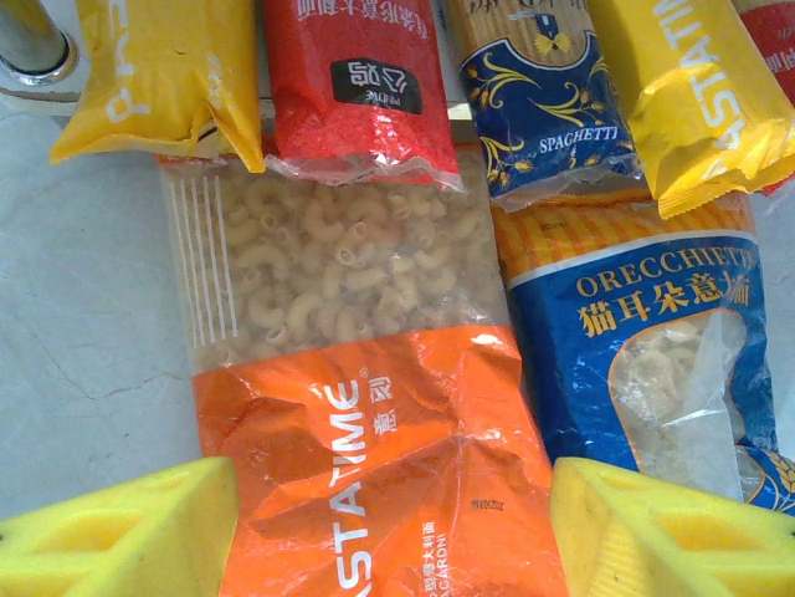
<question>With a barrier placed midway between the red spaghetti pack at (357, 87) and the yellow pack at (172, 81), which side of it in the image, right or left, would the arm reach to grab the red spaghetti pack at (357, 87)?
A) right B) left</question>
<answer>A</answer>
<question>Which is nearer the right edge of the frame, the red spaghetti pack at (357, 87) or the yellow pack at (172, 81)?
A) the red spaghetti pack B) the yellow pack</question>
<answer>A</answer>
